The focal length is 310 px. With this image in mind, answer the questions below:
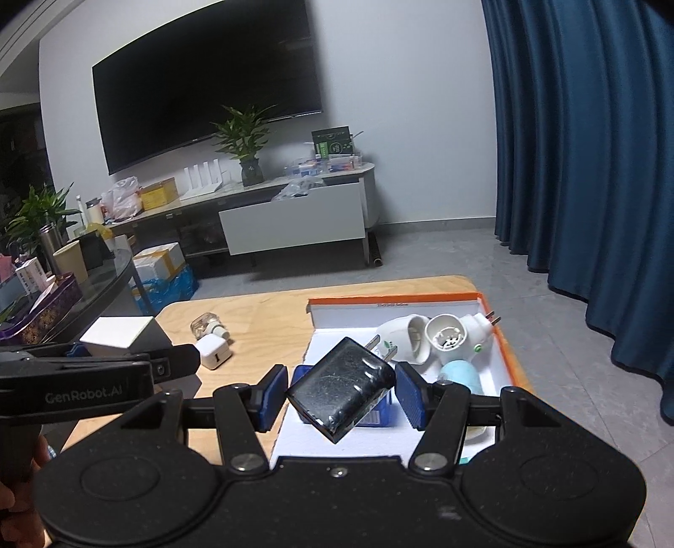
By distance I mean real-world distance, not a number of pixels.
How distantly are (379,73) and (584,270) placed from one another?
1.29 meters

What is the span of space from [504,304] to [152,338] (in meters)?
1.13

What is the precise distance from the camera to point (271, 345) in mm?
412

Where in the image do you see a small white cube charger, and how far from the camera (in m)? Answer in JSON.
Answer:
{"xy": [215, 354], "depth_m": 0.380}

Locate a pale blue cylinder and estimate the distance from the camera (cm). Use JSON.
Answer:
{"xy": [461, 373], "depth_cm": 25.9}

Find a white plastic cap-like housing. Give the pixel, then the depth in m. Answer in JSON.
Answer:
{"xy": [405, 337], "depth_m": 0.308}

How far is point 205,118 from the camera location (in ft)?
4.33

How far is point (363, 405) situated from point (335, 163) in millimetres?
1315

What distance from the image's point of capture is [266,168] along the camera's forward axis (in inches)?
60.76

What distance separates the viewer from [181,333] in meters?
0.47

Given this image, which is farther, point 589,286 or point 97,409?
point 589,286

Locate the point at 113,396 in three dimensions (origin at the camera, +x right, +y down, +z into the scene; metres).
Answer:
(-0.083, 0.036, 0.088)

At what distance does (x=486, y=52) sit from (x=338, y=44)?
773mm

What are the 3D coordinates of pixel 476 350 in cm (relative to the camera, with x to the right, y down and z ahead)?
(13.6, 5.3, 28.9)

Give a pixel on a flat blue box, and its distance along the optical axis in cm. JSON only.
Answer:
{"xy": [379, 415], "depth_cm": 26.2}

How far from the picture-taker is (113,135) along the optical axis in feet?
4.32

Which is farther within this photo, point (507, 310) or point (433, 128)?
point (433, 128)

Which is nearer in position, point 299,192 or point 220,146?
point 299,192

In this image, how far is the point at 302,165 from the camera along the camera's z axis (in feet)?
4.26

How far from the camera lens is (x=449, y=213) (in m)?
1.64

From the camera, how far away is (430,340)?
0.31 meters
